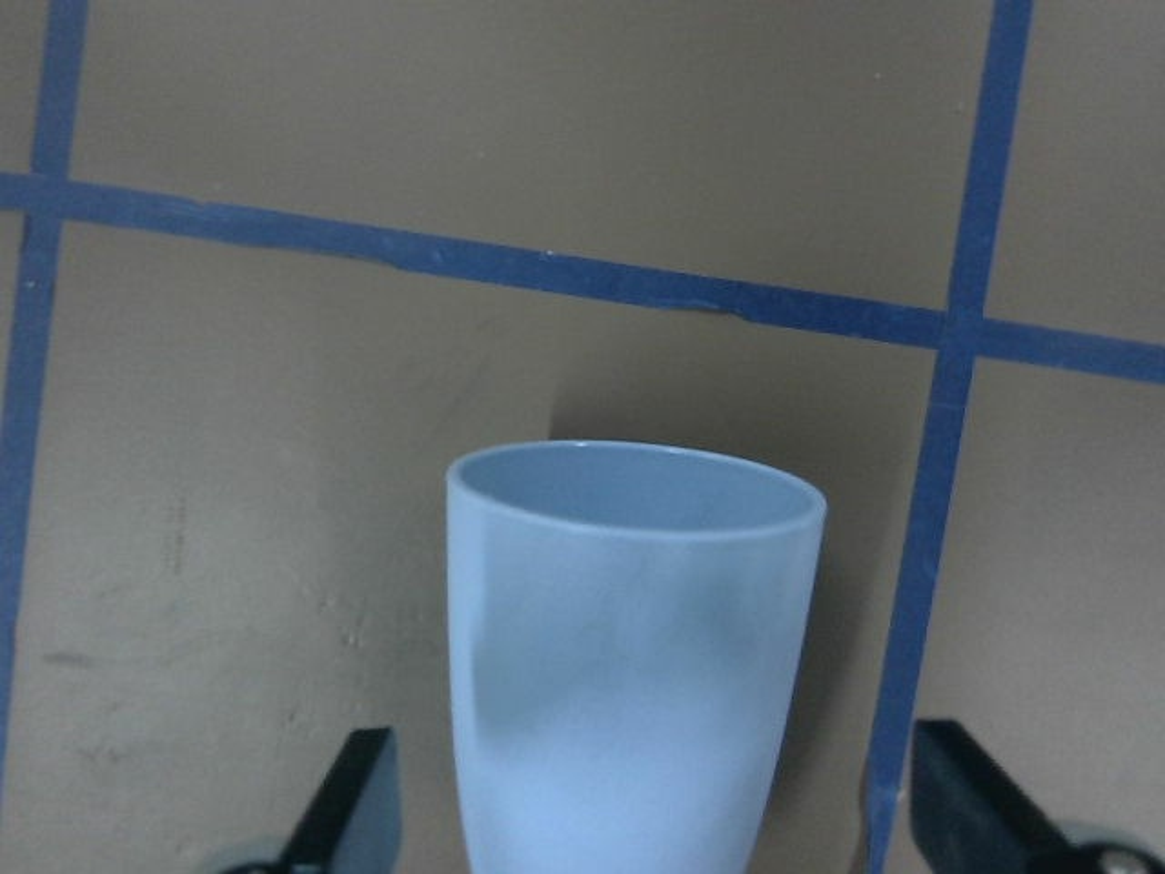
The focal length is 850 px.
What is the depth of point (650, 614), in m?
0.148
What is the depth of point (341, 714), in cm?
22.3
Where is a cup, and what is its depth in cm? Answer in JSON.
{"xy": [632, 578], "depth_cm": 14.8}
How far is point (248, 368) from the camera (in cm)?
21.7
